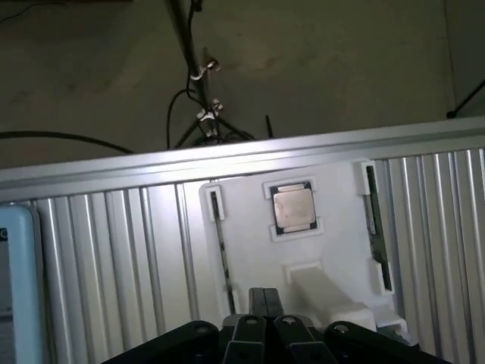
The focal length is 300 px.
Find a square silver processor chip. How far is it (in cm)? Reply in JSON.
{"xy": [292, 199], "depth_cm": 31.8}
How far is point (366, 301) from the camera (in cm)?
33.5
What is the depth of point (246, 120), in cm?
120.1
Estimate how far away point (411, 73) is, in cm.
125.0
